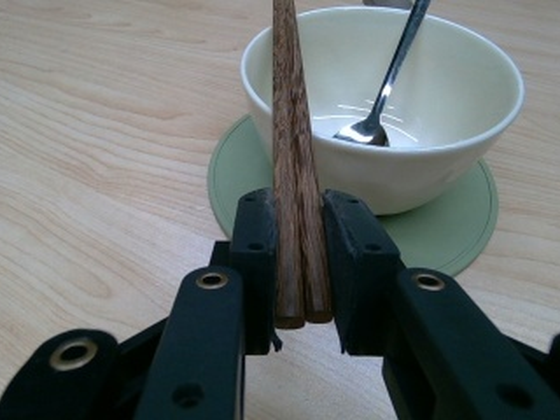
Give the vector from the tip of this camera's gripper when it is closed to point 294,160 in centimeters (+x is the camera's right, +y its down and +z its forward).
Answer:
(0.0, -2.2, 0.5)

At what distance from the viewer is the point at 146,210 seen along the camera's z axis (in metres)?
0.205

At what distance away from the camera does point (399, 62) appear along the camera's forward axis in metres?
0.201

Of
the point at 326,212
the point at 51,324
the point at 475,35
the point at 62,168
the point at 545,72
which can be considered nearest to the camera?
the point at 326,212

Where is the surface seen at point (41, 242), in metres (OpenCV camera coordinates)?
(-0.123, 0.017, 0.191)

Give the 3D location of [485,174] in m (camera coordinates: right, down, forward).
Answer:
(0.116, -0.020, 0.219)

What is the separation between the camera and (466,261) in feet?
0.594

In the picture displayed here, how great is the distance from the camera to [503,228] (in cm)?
19.8

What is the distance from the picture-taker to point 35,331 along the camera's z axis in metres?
0.160

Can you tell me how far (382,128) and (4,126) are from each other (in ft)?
0.817

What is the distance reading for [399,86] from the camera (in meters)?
0.221

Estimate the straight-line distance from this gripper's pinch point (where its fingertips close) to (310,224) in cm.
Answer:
1.6

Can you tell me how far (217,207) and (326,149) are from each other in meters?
0.089

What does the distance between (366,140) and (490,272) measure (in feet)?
0.280

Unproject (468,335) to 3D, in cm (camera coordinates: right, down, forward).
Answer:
(2.9, 1.9, 5.9)

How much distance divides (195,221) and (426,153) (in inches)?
4.73

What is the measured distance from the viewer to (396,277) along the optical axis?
74 millimetres

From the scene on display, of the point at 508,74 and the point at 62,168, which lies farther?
the point at 62,168

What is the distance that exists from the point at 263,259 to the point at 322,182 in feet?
0.283

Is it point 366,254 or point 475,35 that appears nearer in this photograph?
point 366,254

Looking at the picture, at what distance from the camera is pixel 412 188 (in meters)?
0.150

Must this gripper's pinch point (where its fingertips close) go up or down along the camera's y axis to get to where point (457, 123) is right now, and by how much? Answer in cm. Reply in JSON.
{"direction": "up", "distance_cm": 5.1}

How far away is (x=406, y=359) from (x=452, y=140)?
0.158m

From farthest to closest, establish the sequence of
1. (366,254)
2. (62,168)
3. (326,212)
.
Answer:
(62,168) > (326,212) > (366,254)

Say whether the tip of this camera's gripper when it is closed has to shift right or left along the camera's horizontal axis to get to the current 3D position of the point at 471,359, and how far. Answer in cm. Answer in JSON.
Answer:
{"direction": "right", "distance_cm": 2.2}

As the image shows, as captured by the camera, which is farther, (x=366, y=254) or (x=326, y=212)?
(x=326, y=212)

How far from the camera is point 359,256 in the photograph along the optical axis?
7.4 centimetres
